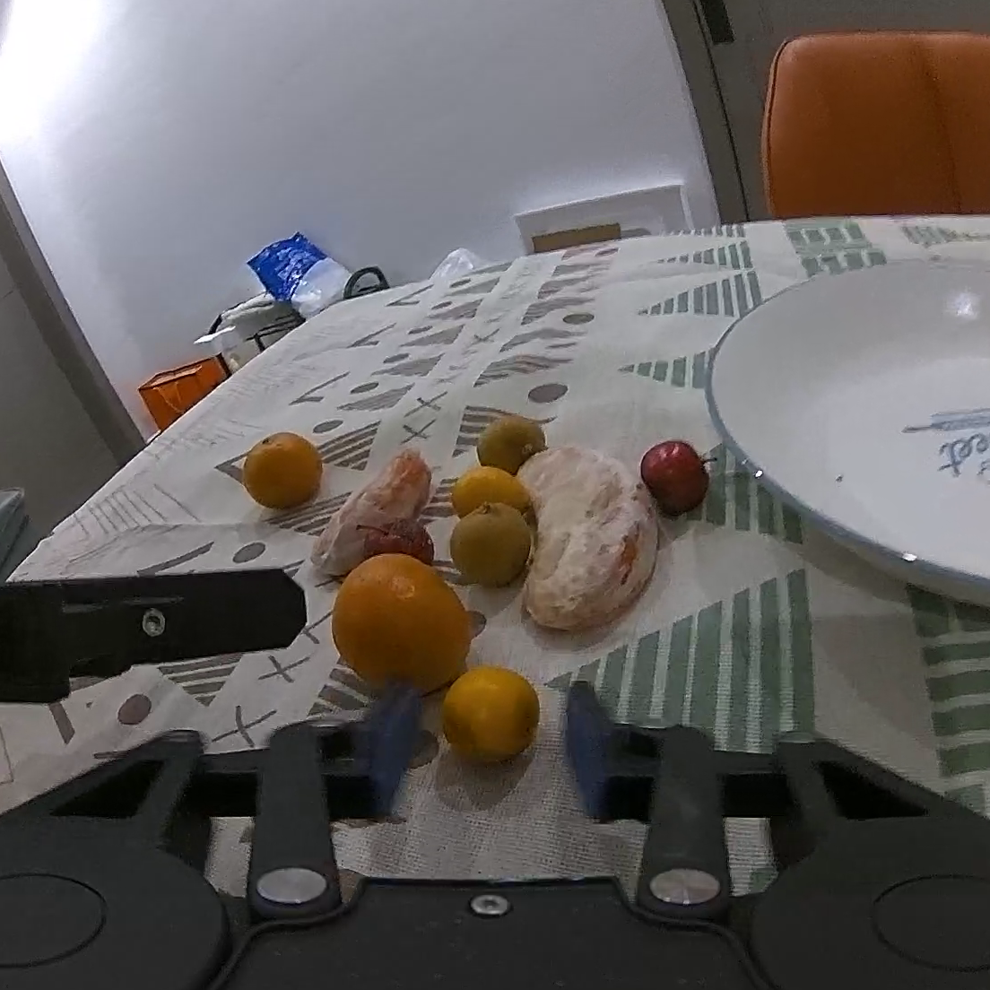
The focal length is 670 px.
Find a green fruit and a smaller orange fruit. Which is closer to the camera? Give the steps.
Green fruit: at (493, 542), depth ~ 21.6 cm
Smaller orange fruit: at (279, 473), depth ~ 30.4 cm
Compare the depths: 21.6 < 30.4
Closer to the camera: green fruit
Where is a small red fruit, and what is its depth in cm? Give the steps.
Position in the image: (673, 469)
Endpoints: (656, 445), (696, 506)
Size in pixels = sqrt((696 - 656)**2 + (506 - 445)**2) = 73 px
Actual size ~ 2.4 cm
Depth = focal length * actual size / size in pixels = 670 * 2.4 / 73 = 22.0 cm
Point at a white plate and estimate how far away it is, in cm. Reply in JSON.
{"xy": [981, 428], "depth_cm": 19.4}
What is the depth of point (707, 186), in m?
1.444
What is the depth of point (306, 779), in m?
0.077
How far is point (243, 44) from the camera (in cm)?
149.6
